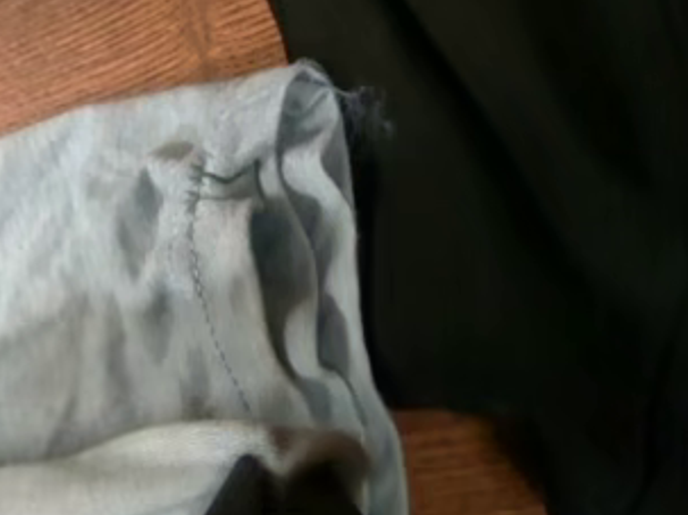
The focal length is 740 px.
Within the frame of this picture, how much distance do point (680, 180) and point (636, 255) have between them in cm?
1.6

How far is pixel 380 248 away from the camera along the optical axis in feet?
0.512

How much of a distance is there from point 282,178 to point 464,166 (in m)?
0.039

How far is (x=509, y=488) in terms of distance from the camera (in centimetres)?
15.5

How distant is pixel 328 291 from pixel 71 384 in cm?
7.3

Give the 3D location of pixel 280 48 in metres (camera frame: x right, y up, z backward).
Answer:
(-0.015, 0.049, -0.170)

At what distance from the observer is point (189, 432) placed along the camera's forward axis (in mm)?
172

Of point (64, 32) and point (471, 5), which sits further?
point (64, 32)

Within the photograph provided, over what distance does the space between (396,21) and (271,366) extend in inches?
3.16

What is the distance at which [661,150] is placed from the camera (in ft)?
0.473

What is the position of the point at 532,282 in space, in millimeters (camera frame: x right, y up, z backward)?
(36, -5, -148)

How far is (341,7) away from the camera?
162mm

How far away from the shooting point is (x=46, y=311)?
0.599 ft

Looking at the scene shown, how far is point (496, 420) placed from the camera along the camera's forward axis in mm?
154

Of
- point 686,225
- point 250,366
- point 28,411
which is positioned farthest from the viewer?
point 28,411

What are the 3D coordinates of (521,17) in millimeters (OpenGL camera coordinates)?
(35, 48, -148)

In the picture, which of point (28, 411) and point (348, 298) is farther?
point (28, 411)

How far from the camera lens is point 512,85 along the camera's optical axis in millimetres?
149

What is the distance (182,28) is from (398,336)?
92 millimetres

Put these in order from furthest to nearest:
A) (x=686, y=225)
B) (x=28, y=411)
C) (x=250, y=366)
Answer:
1. (x=28, y=411)
2. (x=250, y=366)
3. (x=686, y=225)

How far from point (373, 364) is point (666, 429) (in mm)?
56

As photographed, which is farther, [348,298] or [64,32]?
[64,32]

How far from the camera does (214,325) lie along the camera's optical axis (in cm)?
16.6
